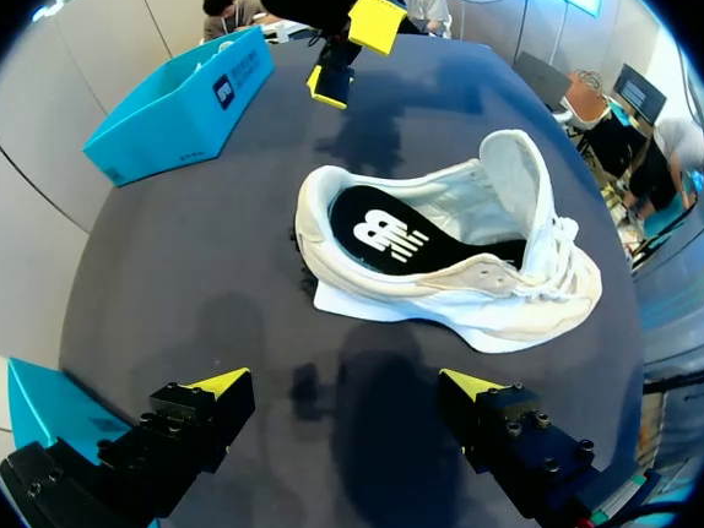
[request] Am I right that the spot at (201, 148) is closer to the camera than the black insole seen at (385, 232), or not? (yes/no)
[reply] no
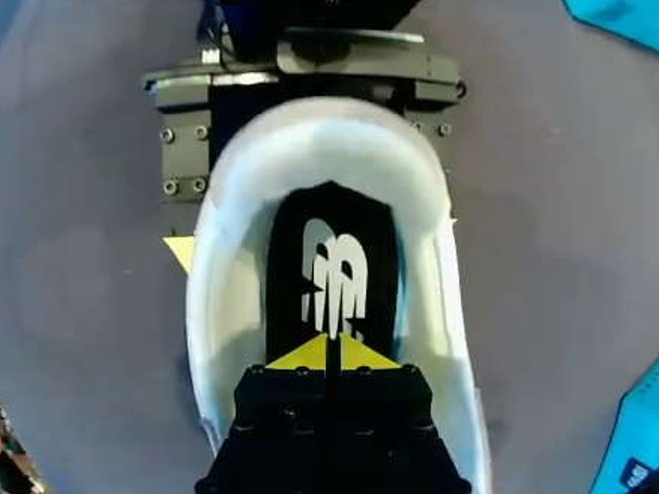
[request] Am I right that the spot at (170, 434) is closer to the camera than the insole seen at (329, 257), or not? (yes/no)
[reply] no
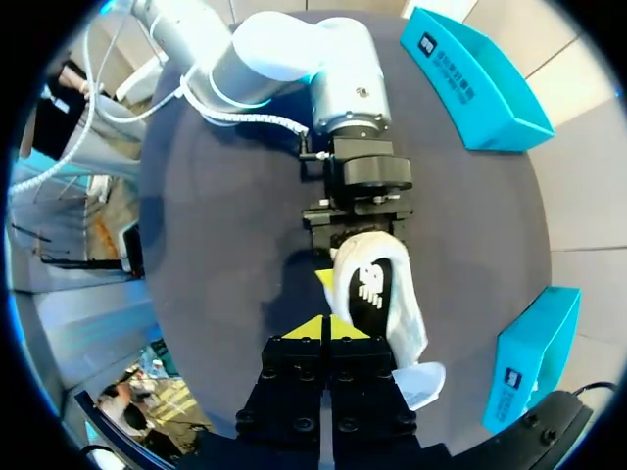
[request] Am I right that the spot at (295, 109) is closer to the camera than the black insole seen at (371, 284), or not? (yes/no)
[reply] no
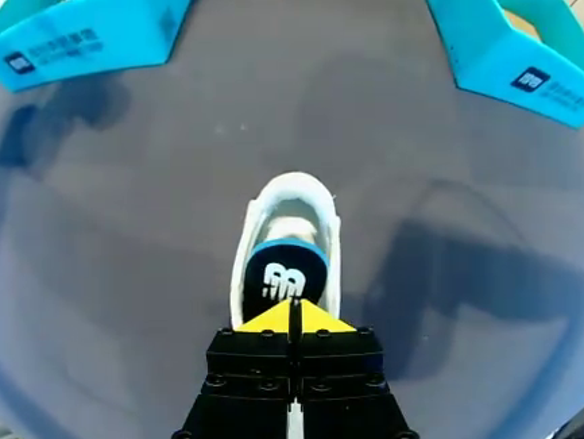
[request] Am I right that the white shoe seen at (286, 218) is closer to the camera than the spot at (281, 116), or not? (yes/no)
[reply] yes
